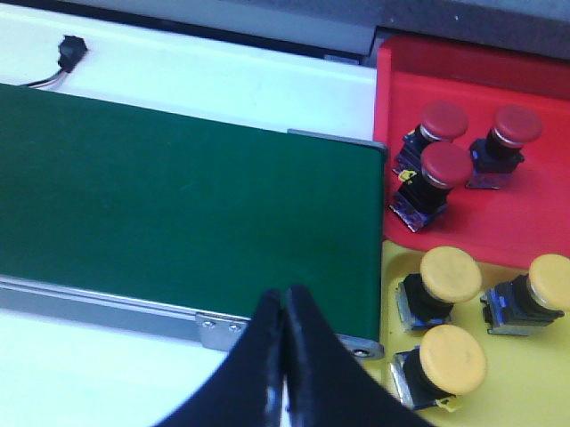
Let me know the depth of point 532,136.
about 34.2 cm
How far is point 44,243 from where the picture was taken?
about 27.4 cm
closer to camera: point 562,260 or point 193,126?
point 562,260
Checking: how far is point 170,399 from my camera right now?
about 29.7 cm
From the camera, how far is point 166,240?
about 28.1 cm
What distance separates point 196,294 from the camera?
about 26.5 cm
